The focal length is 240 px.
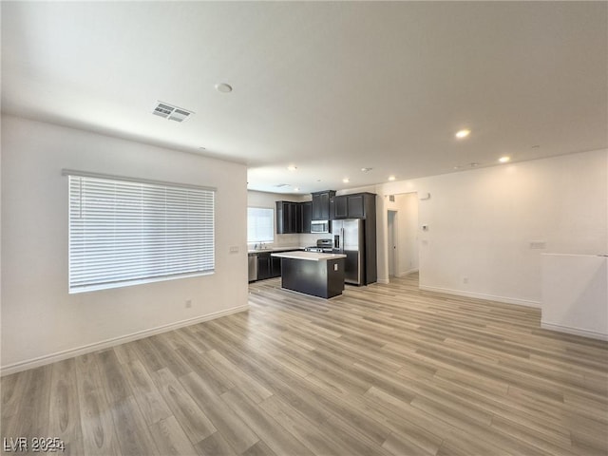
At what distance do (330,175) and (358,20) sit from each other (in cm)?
404

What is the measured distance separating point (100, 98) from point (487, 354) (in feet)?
16.0

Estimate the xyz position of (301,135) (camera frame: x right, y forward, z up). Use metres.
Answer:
(-0.03, 3.14, 1.21)

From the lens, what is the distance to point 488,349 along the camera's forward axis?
9.59 ft

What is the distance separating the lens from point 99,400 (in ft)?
6.88

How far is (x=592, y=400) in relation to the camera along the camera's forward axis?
2.03 m

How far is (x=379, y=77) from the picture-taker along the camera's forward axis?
195 centimetres

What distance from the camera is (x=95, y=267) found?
3.05m

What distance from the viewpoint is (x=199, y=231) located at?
400 cm

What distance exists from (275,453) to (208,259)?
9.96 ft

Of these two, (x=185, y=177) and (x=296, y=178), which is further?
(x=296, y=178)

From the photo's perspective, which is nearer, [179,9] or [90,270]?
[179,9]

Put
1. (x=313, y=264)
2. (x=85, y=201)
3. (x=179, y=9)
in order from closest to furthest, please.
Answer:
(x=179, y=9) → (x=85, y=201) → (x=313, y=264)

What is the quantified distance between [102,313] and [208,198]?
2107 millimetres

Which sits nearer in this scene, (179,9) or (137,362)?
(179,9)

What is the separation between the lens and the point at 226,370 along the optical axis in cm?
252

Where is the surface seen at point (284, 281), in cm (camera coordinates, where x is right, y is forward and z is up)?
(-49, 605, -135)

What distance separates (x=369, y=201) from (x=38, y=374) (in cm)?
652

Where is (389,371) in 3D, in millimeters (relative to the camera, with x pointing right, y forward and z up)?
(872, 2465, -1477)

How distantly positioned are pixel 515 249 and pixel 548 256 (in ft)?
4.11

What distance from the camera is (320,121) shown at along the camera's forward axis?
2736 millimetres

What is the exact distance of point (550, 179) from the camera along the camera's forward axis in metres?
4.29

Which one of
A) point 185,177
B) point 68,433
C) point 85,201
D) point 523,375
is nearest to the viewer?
point 68,433
